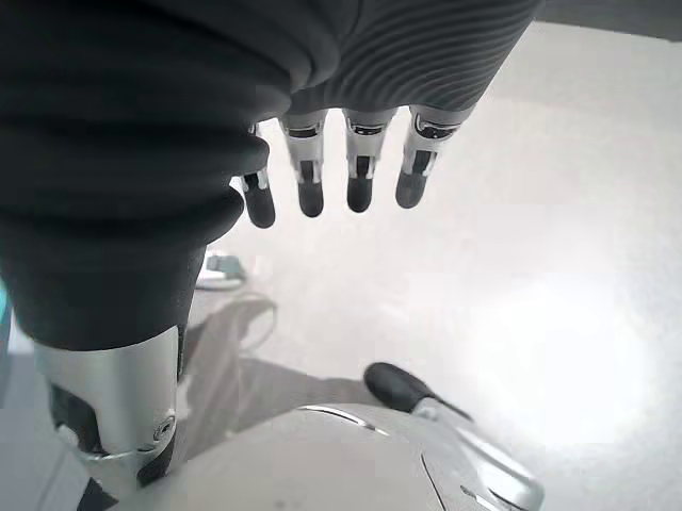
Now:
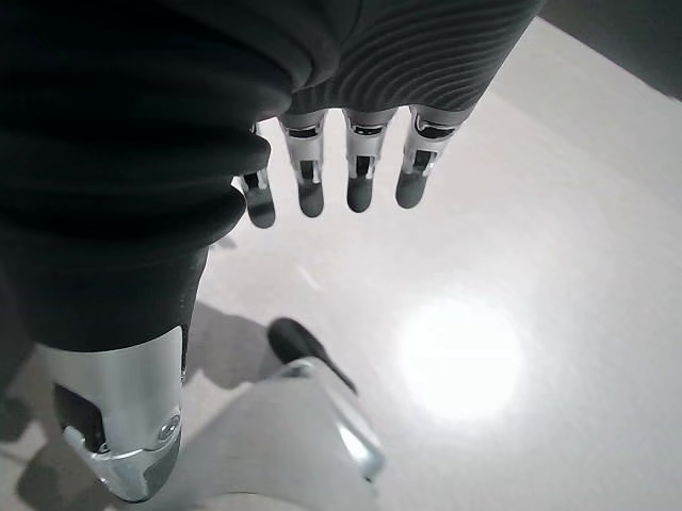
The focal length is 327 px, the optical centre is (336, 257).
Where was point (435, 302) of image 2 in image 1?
[521, 309]
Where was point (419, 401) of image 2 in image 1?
[540, 417]
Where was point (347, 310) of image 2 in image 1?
[434, 339]
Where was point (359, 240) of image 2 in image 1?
[424, 269]
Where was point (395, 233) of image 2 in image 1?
[457, 253]
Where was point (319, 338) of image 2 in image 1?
[415, 374]
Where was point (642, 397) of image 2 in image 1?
out of view
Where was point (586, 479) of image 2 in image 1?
out of view
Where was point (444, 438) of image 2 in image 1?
[582, 450]
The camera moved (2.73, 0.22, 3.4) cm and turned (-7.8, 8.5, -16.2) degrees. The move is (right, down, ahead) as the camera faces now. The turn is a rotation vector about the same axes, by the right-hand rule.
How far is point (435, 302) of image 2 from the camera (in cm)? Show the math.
In image 1: (521, 309)
Lens distortion: small
Corrected for the turn = (521, 309) rotated by (7.8, -8.5, 16.2) degrees = (445, 301)
Disparity in x = 445 - 435 = 10 px
Pixels from centre = 445 - 336 = 109 px
Depth = (focal length · move right - pixels from centre · move ahead) / disparity = (327 · 2.73 - 109 · 3.4) / 10 = (892.71 - 370.6) / 10 = 522.11 / 10 = 52.2 cm
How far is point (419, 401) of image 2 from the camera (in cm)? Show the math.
In image 1: (540, 417)
Lens distortion: small
Corrected for the turn = (540, 417) rotated by (7.8, -8.5, 16.2) degrees = (430, 394)
Disparity in x = 430 - 419 = 11 px
Pixels from centre = 430 - 336 = 94 px
Depth = (focal length · move right - pixels from centre · move ahead) / disparity = (327 · 2.73 - 94 · 3.4) / 11 = (892.71 - 319.6) / 11 = 573.11 / 11 = 52.1 cm
